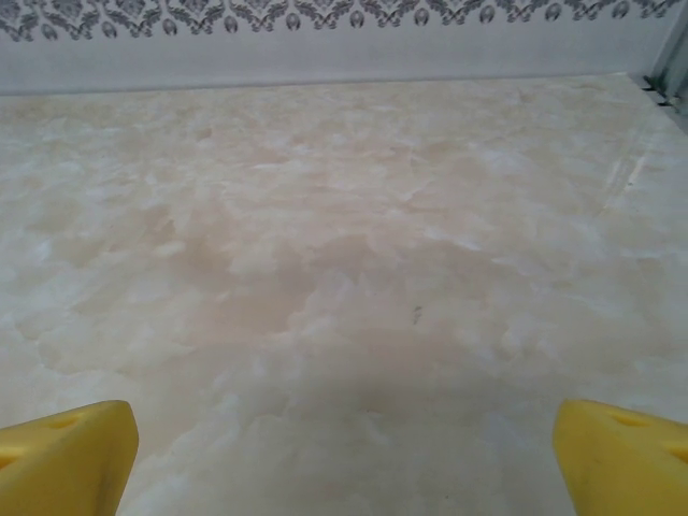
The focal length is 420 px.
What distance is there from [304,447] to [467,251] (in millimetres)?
138

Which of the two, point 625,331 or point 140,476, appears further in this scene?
point 625,331

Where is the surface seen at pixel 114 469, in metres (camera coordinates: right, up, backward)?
(-0.048, -0.043, -0.087)

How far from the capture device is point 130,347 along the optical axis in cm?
20.6

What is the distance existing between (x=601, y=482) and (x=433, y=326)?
5.08 inches

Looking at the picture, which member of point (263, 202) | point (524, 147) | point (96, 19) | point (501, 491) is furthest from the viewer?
point (96, 19)

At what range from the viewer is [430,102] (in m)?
0.362

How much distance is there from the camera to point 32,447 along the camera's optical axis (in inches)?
2.78

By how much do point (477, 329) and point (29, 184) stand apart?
32.4 cm

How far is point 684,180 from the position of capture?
27.7cm

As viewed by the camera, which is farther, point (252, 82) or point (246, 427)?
point (252, 82)

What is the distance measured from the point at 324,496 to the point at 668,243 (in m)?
0.231

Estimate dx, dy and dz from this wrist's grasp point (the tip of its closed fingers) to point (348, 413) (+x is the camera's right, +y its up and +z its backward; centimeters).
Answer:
(0.1, -2.9, -8.6)

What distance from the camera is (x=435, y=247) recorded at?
24.4 cm

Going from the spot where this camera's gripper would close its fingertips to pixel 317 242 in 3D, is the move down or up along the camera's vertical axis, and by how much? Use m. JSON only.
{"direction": "up", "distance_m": 0.047}

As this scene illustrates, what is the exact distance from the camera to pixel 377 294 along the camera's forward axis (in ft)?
0.730

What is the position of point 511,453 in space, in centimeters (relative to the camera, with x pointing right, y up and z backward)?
(6.6, -7.5, -16.5)

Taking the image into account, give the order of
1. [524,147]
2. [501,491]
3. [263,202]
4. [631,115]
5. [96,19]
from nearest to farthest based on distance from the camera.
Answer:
[501,491], [263,202], [524,147], [631,115], [96,19]

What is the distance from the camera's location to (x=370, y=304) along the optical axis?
21.8 centimetres

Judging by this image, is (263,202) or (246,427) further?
(263,202)

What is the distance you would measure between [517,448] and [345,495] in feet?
0.230

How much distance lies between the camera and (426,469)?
163 mm

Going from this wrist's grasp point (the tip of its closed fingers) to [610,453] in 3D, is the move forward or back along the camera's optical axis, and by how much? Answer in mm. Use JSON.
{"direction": "back", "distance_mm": 17}

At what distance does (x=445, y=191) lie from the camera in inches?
10.95

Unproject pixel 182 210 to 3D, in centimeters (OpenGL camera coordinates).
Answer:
(-10.7, 3.4, -27.7)

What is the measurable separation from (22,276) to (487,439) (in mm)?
263

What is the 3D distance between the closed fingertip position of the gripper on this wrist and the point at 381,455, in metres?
0.086
